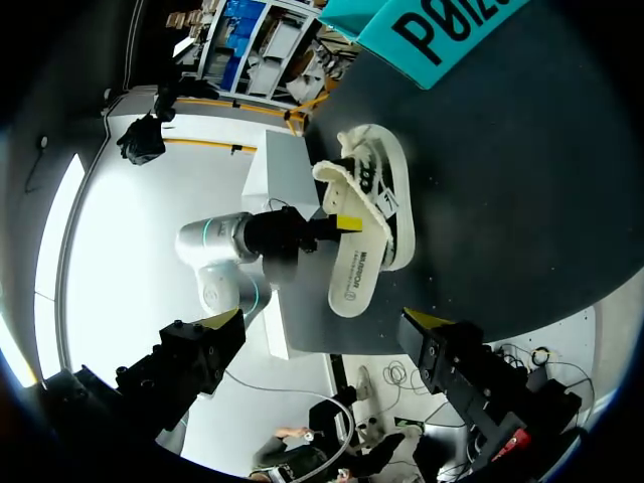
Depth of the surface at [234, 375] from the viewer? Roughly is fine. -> About 124 centimetres.
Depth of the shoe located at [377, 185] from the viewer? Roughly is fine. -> About 29 centimetres.
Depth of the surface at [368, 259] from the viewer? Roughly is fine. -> About 29 centimetres.
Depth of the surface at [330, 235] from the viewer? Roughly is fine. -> About 34 centimetres.
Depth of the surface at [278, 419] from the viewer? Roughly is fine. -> About 122 centimetres.
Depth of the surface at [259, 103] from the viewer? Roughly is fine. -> About 201 centimetres.
